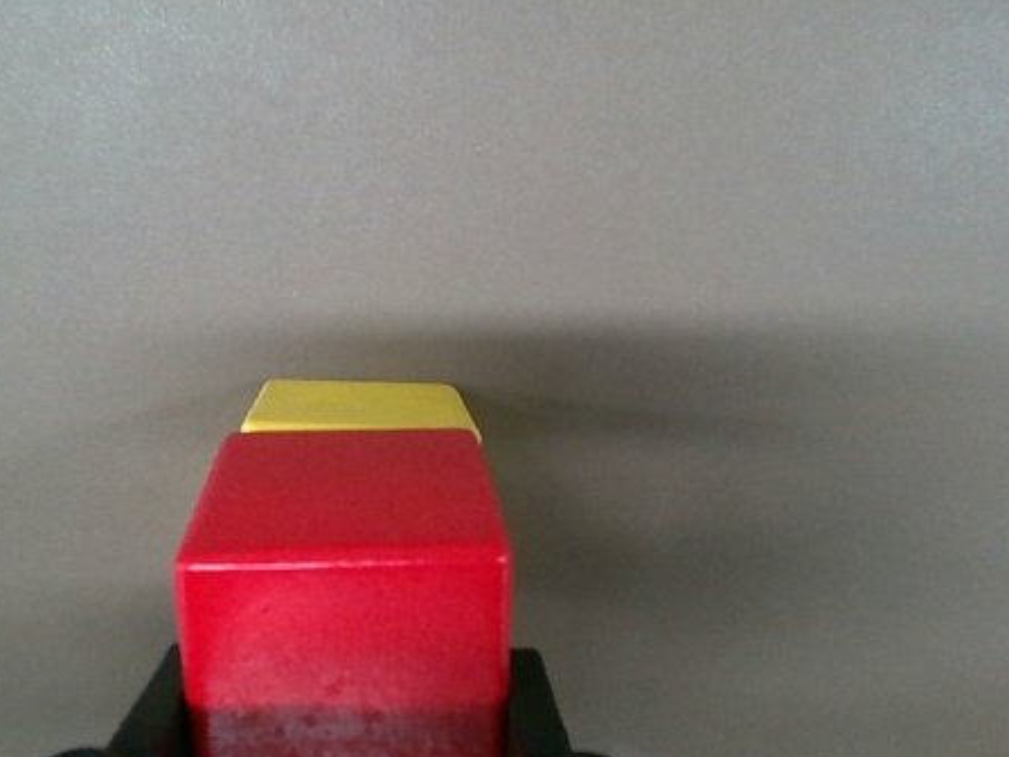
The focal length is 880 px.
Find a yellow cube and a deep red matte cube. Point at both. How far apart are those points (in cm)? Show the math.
Yellow cube: at (289, 404), depth ≈ 20.3 cm
Deep red matte cube: at (343, 562), depth ≈ 12.7 cm
Offset across the image ≈ 2.7 cm
Depth offset = 20.3 − 12.7 = 7.6 cm
Straight-line distance = √(offset across the image² + depth offset²) = √(2.7² + 7.6²) = 8.1 cm
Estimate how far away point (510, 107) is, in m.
0.212
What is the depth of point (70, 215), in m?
0.212
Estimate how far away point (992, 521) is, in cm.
24.1
